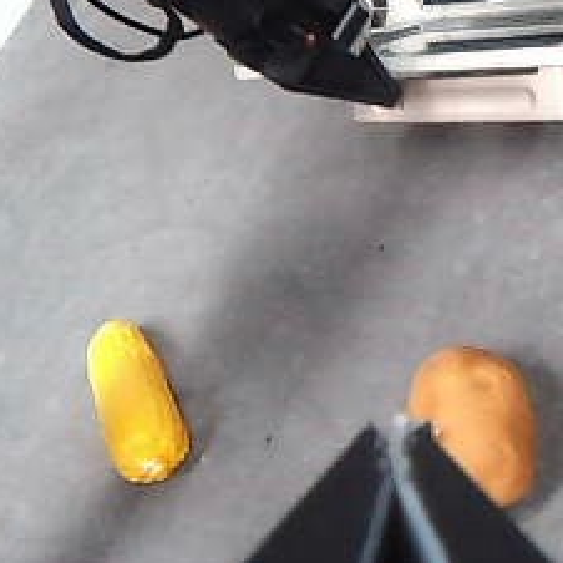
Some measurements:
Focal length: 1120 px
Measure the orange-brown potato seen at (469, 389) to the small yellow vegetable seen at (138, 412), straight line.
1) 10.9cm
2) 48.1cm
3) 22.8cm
3) 22.8cm
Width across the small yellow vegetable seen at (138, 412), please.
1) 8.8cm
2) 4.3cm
2) 4.3cm
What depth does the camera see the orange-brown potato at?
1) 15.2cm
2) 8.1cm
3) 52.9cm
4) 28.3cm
3) 52.9cm
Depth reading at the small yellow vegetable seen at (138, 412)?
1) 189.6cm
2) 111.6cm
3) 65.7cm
3) 65.7cm
